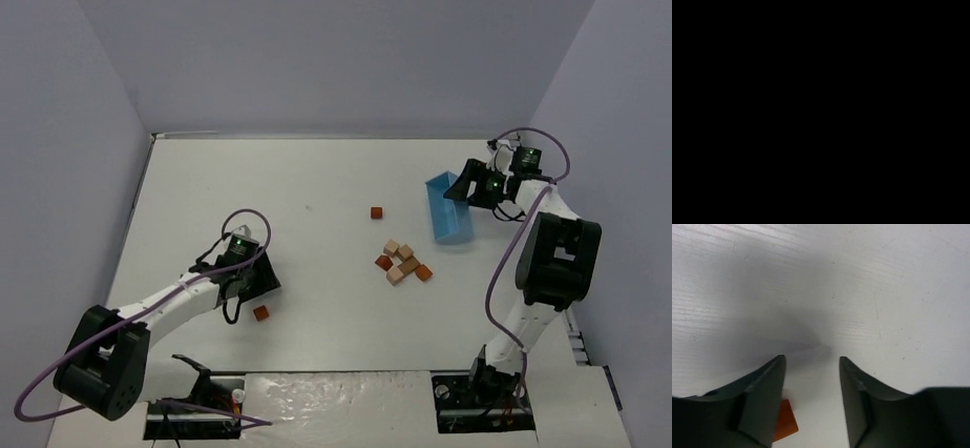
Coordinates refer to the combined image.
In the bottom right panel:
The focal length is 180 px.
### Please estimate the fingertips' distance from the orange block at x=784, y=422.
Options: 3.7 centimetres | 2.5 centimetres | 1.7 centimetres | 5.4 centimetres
5.4 centimetres

